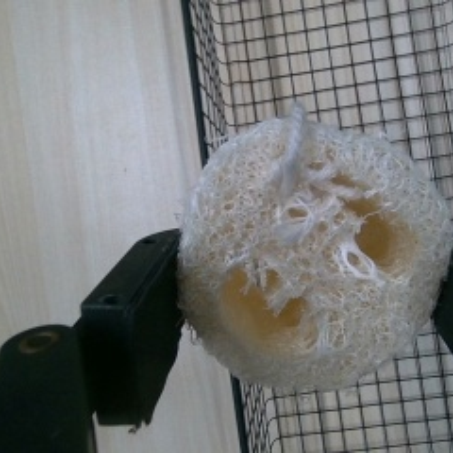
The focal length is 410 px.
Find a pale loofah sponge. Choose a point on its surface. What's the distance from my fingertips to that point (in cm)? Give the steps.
Where the fingertips would meet: pixel (301, 250), depth ≈ 11.2 cm
Pale loofah sponge: pixel (318, 231), depth ≈ 7.1 cm
Ahead = object depth − fingertip depth = 7.1 − 11.2 = -4.1 cm
Right of the fingertips ≈ 0.0 cm
Down from the fingertips ≈ -0.6 cm
Total distance = √(ahead² + right² + down²) = √((-4.1)² + 0.0² + (-0.6)²) = 4.1 cm
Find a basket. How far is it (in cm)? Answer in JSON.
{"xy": [416, 70], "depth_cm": 25.0}
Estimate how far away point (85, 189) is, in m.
0.27
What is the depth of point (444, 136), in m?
0.25
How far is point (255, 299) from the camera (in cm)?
7.6
